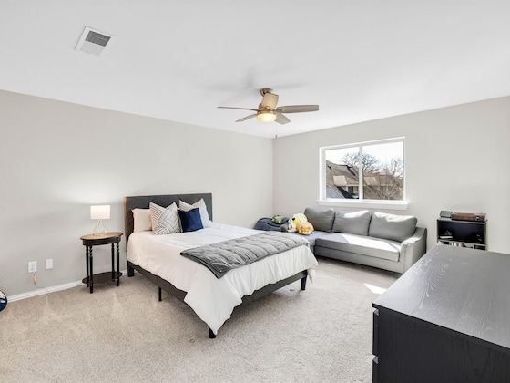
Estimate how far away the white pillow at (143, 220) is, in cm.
386.1
